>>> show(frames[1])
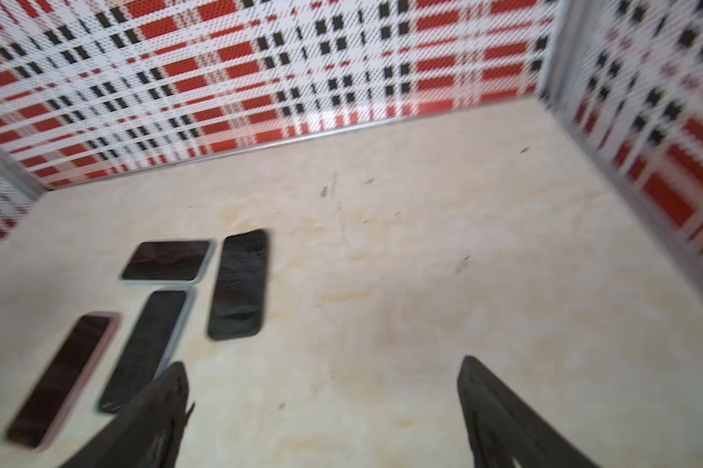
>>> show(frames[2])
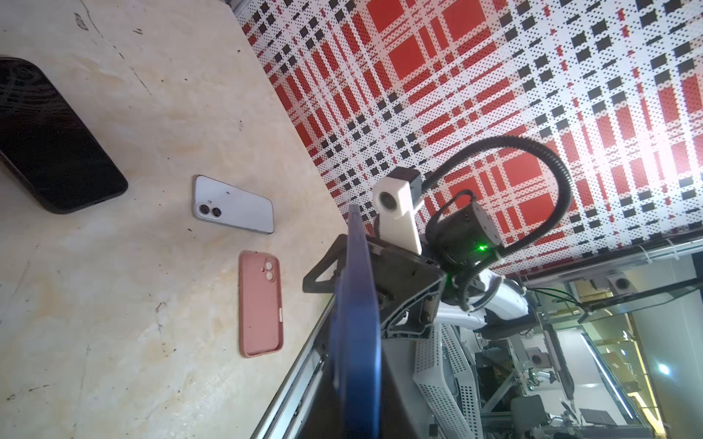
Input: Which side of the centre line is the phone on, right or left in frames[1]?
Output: Left.
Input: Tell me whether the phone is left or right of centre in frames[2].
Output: Left.
